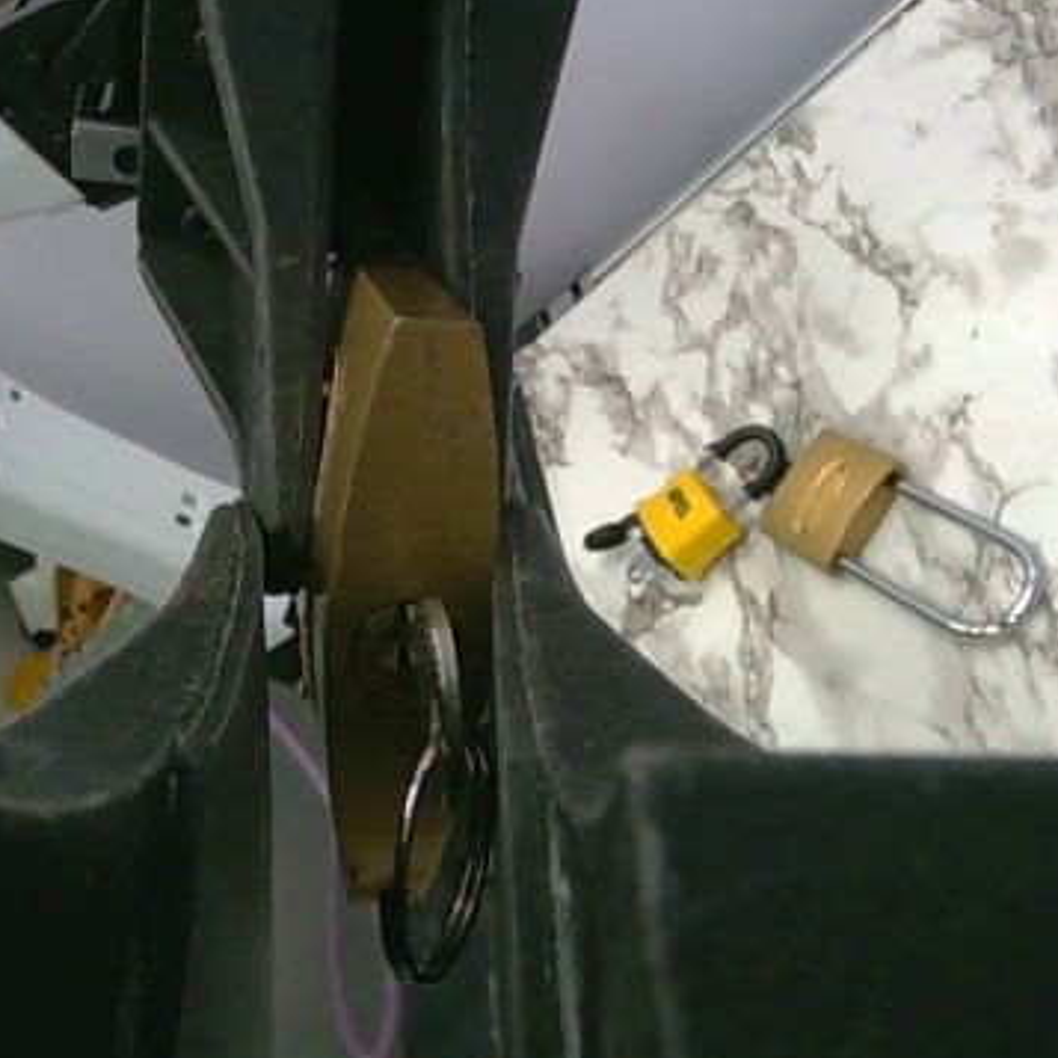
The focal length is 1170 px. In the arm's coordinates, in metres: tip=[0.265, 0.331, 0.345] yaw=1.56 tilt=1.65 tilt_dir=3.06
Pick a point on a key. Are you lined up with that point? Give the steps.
Key: at (425, 659)
Where the gripper would land if lowered straight down: (401, 527)
Offset right in the picture ≈ 0.010 m
Offset up in the picture ≈ -0.027 m
Picture right, in the arm's axes = (cos(yaw), sin(yaw)) = (cos(1.56), sin(1.56)) = (0.011, 1.000)
Picture up, in the arm's axes = (-sin(yaw), cos(yaw)) = (-1.000, 0.011)
Move = offset right * picture right + offset up * picture up = 0.010 * (0.011, 1.000) + (-0.027) * (-1.000, 0.011) = (0.027, 0.010) m
New position = tip + move = (0.265, 0.331) + (0.027, 0.010) = (0.292, 0.341) m
Distance to move = sqrt(0.027^2 + 0.010^2) = 0.029 m
Lined up (within 0.02 m)? 0.029 >= 0.02, so no
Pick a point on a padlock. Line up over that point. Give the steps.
Padlock: at (407, 443)
Where the gripper would land if lowered straight down: (401, 527)
Offset right in the picture ≈ 0.022 m
Offset up in the picture ≈ -0.013 m, after correcting for the viewing angle (in raw pixels, the point is above the landing spot)
Picture right, in the arm's axes = (cos(yaw), sin(yaw)) = (cos(1.56), sin(1.56)) = (0.011, 1.000)
Picture up, in the arm's axes = (-sin(yaw), cos(yaw)) = (-1.000, 0.011)
Move = offset right * picture right + offset up * picture up = 0.022 * (0.011, 1.000) + (-0.013) * (-1.000, 0.011) = (0.013, 0.022) m
New position = tip + move = (0.265, 0.331) + (0.013, 0.022) = (0.278, 0.353) m
Distance to move = sqrt(0.013^2 + 0.022^2) = 0.026 m
Lined up to begin with (within 0.02 m)? 0.026 >= 0.02, so no
